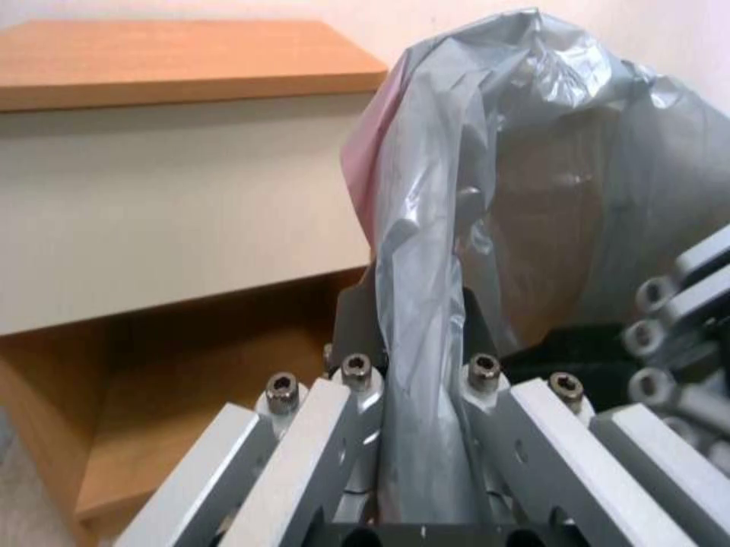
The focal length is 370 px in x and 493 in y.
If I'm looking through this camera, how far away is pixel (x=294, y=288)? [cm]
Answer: Relative to the camera, pixel (x=294, y=288) sits at a depth of 75.7 cm.
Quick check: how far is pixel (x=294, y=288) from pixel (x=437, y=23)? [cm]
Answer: The real-world distance between pixel (x=294, y=288) and pixel (x=437, y=23) is approximately 46.5 cm.
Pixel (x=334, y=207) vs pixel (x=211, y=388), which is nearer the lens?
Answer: Between pixel (x=211, y=388) and pixel (x=334, y=207), the nearer to the camera turns out to be pixel (x=334, y=207).
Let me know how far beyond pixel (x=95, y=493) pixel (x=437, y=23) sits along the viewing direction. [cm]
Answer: The extra depth of pixel (x=437, y=23) over pixel (x=95, y=493) is 21.8 cm.
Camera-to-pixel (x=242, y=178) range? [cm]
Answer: The photo places pixel (x=242, y=178) at a depth of 33.7 cm.
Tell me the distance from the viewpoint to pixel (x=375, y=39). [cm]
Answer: Pixel (x=375, y=39) has a depth from the camera of 65.0 cm.
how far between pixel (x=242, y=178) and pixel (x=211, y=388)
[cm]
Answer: Taking depth into account, pixel (x=242, y=178) and pixel (x=211, y=388) are 33.4 cm apart.
